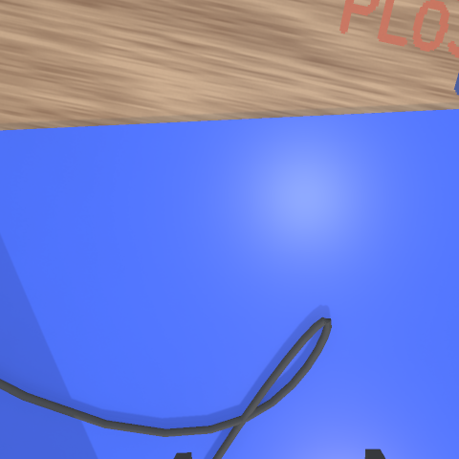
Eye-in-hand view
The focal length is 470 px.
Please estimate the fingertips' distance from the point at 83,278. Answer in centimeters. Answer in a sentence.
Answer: From the fingertips, the distance to the point at 83,278 comes to 9.6 centimeters.
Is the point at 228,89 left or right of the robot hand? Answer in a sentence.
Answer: To line up with the point at 228,89, the gripper must shift left.
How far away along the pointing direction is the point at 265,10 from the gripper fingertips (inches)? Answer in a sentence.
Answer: The forward offset of the point at 265,10 from the gripper's fingertips along the tool axis is 2.6 inches.
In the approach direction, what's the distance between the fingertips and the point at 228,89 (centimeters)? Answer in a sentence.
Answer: The axial distance from the jaws to the point at 228,89 is 6.5 centimeters.
